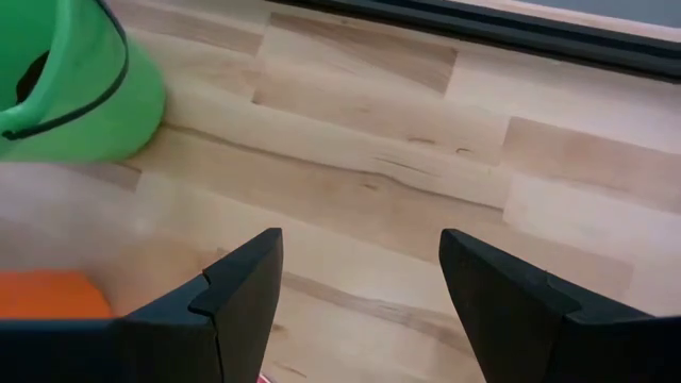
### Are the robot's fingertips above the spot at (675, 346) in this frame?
Yes.

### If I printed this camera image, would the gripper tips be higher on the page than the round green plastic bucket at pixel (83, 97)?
No.

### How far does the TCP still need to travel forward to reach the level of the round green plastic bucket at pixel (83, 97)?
12.0 cm or so.

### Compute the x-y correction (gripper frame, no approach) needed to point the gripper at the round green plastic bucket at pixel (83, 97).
Move 16.7 cm left and 3.5 cm up.

